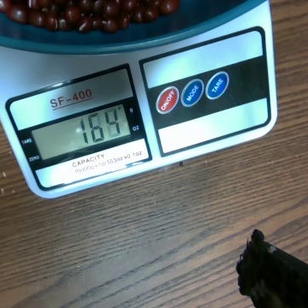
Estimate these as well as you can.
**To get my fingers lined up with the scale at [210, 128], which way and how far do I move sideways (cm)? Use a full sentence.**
Lining my fingers up with the scale at [210, 128] takes a sideways move of 5.5 centimetres to the right.

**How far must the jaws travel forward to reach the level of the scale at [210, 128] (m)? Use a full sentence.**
In the gripper's forward direction, the gap from the tips to the scale at [210, 128] measures 0.081 metres.

